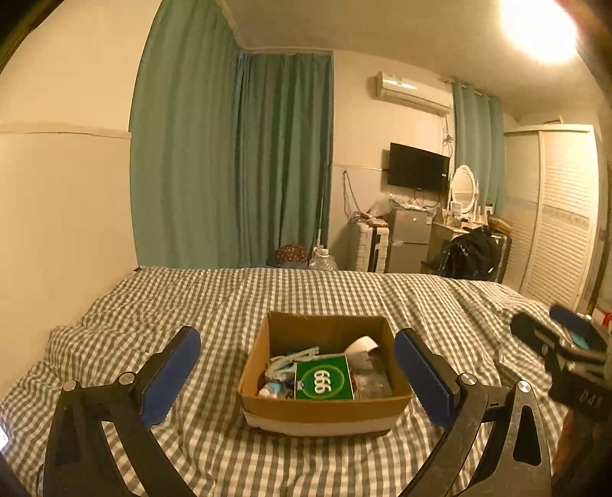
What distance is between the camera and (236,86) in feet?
5.90

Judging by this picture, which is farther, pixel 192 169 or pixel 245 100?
pixel 245 100

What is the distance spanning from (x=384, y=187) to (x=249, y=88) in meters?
1.73

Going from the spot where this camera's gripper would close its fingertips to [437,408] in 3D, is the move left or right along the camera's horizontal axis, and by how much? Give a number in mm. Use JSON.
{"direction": "right", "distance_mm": 51}

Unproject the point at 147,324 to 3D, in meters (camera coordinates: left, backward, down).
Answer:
(0.343, -0.453, 0.145)

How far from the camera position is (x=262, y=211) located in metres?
2.34

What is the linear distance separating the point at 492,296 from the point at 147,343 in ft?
3.30

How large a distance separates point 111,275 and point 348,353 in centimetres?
69.6

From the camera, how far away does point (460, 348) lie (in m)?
0.40

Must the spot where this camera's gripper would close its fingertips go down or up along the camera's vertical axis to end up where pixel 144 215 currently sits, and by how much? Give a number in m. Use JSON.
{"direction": "up", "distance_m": 0.225}

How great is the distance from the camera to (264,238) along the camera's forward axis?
2433mm

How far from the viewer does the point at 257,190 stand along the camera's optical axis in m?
2.27

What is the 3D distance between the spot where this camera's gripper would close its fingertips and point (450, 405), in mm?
92

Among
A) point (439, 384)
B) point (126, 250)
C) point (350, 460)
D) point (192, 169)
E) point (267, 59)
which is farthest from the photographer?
point (267, 59)

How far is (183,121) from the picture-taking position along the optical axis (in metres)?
1.00

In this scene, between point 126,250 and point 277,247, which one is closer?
point 126,250

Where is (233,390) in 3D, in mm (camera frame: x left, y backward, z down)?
(104, -336, 213)

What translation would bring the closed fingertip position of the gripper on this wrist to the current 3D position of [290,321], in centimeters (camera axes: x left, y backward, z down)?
(1.1, -27.6, 7.2)

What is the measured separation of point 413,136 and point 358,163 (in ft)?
2.32

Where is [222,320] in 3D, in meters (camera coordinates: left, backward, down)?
(0.170, -0.513, 0.136)

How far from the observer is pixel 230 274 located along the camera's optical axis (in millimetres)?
742

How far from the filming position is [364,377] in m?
0.33

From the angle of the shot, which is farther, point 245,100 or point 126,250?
point 245,100

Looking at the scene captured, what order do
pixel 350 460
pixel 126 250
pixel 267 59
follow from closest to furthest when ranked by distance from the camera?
pixel 350 460
pixel 126 250
pixel 267 59

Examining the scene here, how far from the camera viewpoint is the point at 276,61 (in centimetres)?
180.5

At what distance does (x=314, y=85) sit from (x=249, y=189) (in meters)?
1.29

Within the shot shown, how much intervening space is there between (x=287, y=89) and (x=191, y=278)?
2187 millimetres
